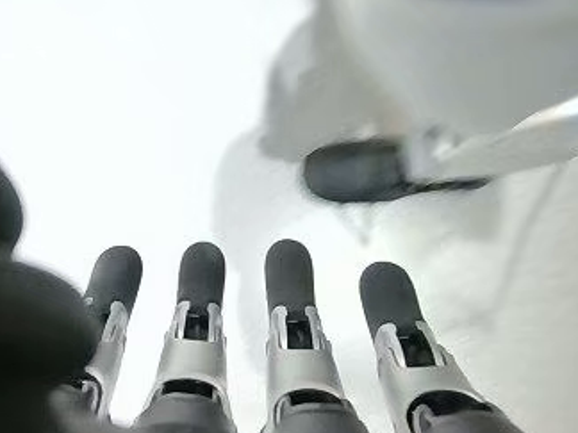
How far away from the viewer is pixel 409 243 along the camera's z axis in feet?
1.874

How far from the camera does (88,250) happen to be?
0.600 metres

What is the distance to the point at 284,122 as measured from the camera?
59.2cm

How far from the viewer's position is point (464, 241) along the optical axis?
0.558m

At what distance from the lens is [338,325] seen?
588mm

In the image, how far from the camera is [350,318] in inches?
23.05

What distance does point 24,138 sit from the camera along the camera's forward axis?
587 mm
